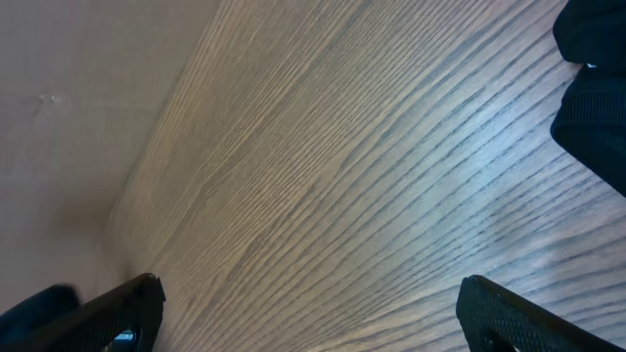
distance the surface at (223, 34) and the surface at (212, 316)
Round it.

34 cm

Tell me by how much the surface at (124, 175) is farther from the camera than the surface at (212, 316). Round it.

15 cm

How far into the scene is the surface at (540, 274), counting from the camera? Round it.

18 cm

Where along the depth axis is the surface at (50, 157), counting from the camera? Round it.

43 cm

